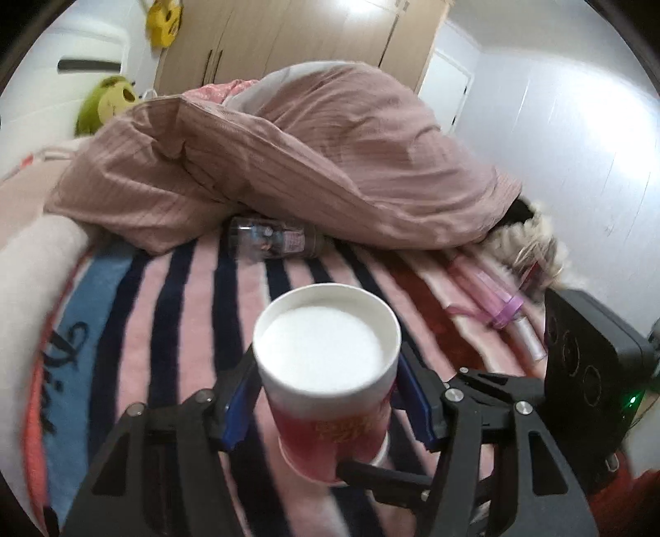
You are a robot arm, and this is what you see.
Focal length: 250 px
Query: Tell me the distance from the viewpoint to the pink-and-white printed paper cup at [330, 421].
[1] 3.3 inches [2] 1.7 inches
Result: [1]
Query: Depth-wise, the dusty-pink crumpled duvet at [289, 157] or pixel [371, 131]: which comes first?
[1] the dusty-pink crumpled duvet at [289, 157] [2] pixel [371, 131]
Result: [1]
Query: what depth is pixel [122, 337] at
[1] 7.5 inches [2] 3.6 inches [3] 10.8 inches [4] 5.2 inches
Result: [1]
